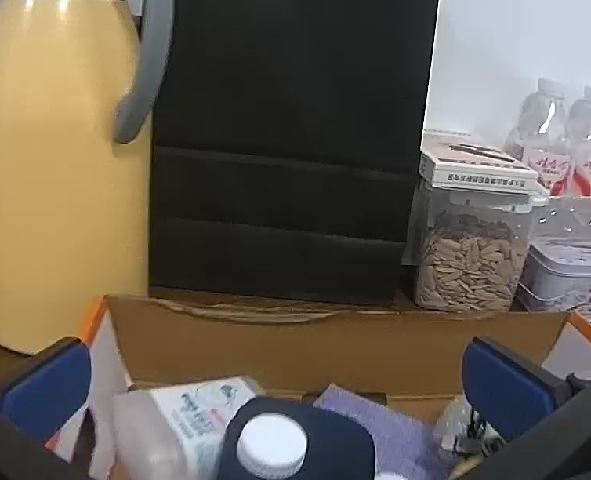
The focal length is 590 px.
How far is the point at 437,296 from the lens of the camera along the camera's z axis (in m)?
0.54

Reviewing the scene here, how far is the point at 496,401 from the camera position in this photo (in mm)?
124

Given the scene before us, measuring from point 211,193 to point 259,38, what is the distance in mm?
141

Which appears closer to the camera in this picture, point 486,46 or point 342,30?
point 342,30

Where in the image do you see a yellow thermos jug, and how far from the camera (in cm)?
(58,161), 35.0 cm

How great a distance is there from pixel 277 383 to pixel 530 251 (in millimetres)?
318

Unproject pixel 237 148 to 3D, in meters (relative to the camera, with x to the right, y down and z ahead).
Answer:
(-0.051, -0.079, 0.502)

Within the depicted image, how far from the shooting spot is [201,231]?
0.52 metres

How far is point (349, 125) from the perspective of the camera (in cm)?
49.3

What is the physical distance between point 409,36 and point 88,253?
307 mm

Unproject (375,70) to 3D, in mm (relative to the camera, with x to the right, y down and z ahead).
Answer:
(68, -142, 476)

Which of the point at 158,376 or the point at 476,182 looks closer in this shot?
the point at 158,376

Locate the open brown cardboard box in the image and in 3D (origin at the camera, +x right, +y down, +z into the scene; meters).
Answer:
[336,341], at (0.027, 0.065, 0.374)

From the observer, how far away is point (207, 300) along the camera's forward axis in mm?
523

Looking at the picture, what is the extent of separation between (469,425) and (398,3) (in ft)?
1.11

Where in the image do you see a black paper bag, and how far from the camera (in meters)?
(294, 112), 0.492 meters

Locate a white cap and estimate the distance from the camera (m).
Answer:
(273, 445), 0.243 m

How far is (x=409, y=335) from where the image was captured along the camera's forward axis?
14.89 inches

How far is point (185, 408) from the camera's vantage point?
0.29m

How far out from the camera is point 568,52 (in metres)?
0.58

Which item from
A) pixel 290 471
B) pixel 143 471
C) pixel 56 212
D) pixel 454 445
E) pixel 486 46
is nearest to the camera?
pixel 290 471
